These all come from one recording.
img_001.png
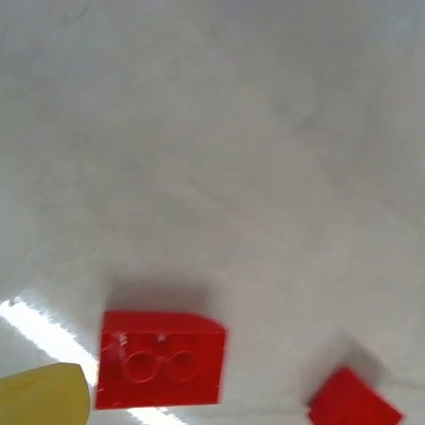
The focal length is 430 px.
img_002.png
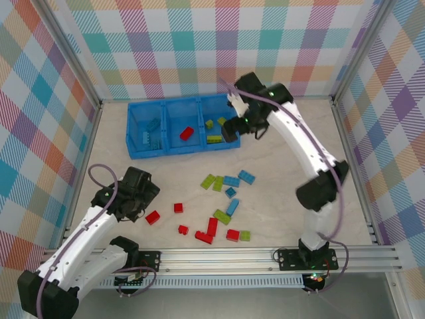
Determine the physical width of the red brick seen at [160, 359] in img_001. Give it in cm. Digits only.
4.7
